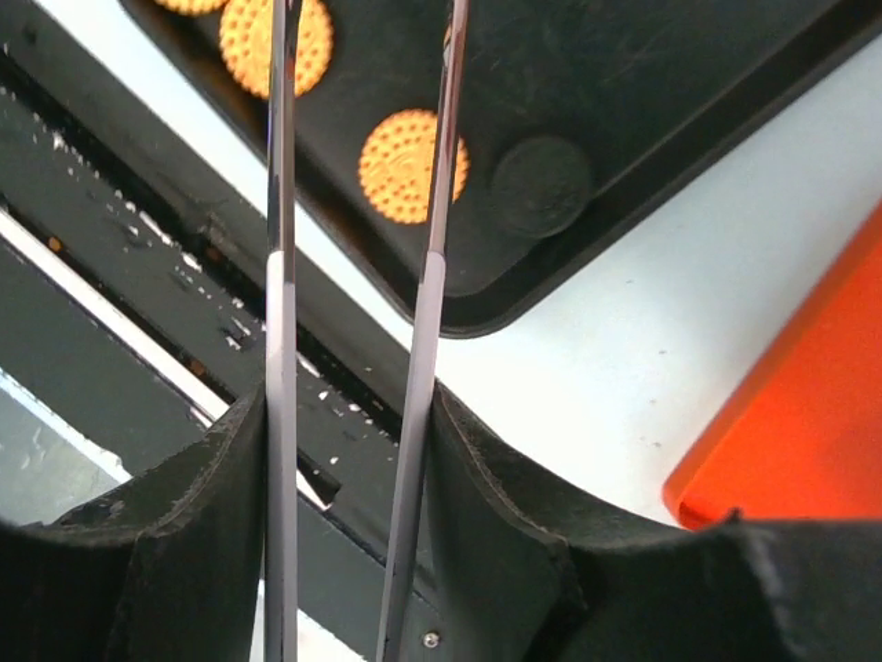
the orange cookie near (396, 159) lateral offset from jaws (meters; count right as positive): +0.020
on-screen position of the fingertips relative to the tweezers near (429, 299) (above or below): below
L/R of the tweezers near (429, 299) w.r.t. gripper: right
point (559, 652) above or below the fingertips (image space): below
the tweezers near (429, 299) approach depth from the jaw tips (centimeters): 0.8
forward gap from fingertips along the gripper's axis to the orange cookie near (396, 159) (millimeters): 143
